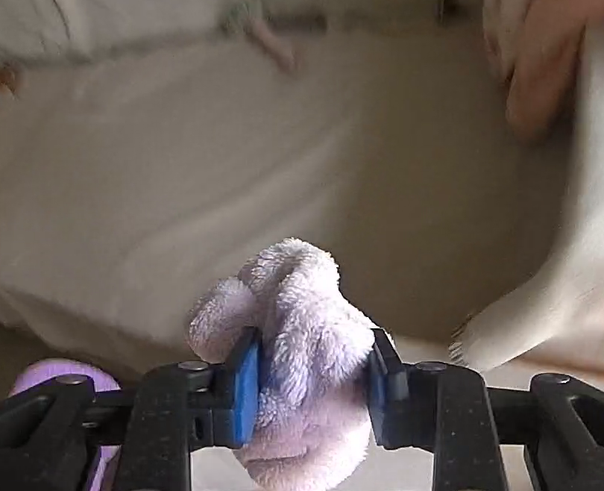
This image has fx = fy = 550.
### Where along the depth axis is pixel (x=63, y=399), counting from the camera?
Looks like 0.082 m.

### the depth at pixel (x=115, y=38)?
Looks like 1.139 m.

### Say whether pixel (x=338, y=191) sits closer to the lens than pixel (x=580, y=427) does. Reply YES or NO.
NO

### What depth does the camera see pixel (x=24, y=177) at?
That's 0.934 m.

